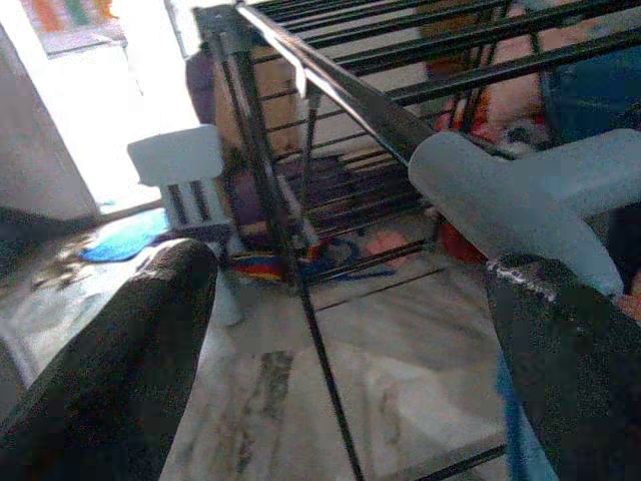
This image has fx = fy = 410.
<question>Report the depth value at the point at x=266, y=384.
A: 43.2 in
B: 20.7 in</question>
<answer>A</answer>
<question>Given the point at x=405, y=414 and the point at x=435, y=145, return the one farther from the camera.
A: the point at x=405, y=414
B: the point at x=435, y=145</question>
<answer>A</answer>
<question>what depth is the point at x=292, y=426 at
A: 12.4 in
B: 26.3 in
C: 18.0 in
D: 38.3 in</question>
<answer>D</answer>
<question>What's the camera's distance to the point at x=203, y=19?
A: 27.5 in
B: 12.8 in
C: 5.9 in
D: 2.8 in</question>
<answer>A</answer>
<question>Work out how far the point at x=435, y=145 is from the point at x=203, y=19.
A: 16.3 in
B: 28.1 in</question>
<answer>B</answer>
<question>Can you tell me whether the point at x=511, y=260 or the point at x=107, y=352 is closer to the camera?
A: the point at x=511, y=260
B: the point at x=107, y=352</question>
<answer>B</answer>
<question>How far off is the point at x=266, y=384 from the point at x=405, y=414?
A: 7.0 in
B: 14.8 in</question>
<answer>B</answer>
